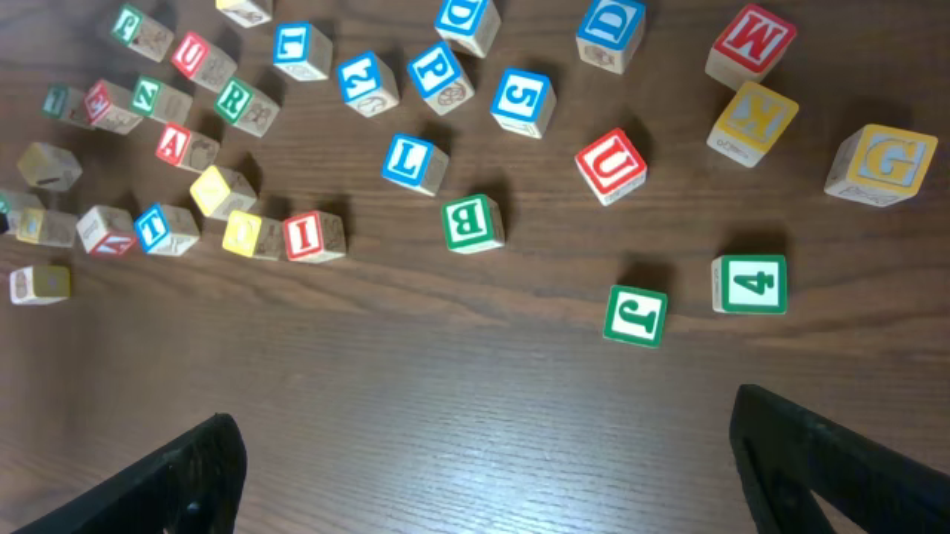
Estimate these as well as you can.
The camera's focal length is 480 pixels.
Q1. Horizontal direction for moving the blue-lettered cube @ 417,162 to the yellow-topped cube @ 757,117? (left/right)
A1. right

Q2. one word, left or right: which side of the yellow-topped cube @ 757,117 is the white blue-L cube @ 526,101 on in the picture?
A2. left

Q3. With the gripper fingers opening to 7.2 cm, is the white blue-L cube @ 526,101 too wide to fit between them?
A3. no

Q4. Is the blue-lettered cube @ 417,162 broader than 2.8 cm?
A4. yes

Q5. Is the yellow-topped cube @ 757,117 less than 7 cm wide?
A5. yes

